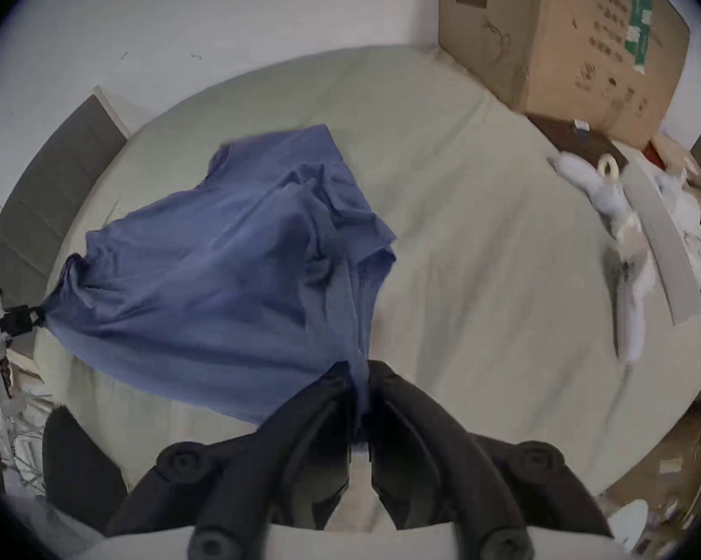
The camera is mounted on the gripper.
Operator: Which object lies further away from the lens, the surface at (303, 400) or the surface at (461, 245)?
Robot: the surface at (461, 245)
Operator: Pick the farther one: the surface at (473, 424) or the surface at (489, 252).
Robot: the surface at (489, 252)
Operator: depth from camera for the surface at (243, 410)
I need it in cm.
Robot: around 17.3 centimeters
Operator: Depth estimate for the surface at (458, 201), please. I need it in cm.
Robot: around 23.7 centimeters
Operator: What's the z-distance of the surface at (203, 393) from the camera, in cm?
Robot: around 18.3 centimeters
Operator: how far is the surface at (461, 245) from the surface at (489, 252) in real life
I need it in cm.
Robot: around 2.9 centimeters
